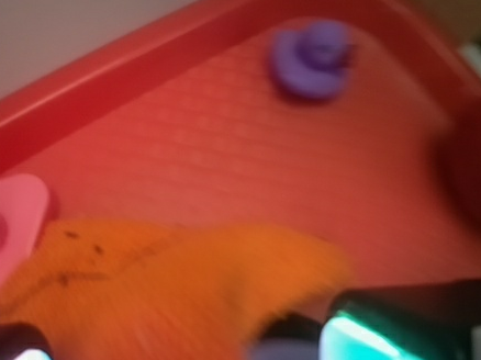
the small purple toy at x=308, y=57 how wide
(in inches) 1.2 inches
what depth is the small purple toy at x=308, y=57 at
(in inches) 5.5 inches
